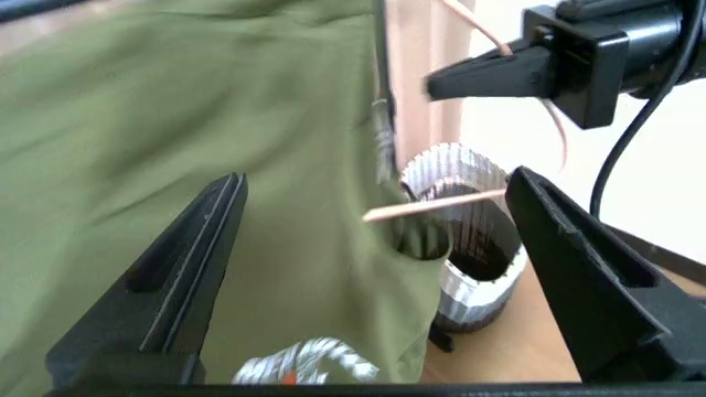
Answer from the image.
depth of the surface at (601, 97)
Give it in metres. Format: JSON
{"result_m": 0.192}
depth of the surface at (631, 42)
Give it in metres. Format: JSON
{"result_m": 0.191}
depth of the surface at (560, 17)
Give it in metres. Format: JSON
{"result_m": 0.210}
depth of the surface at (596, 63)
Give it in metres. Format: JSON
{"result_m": 0.181}
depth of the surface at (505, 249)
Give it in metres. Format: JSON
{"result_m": 1.080}
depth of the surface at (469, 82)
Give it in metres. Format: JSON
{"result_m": 0.205}
